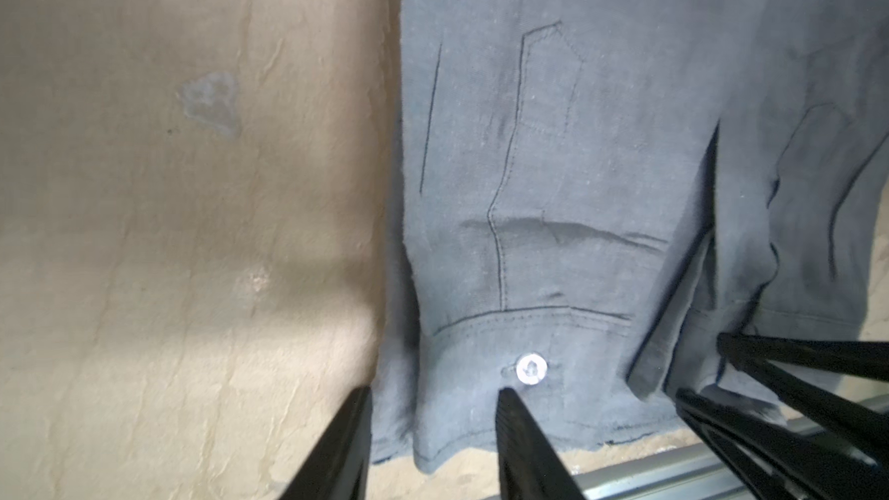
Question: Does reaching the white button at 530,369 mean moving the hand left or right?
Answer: Right

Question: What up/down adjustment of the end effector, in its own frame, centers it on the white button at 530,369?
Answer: Down 0.9 in

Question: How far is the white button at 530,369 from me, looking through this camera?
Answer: 5.3 in

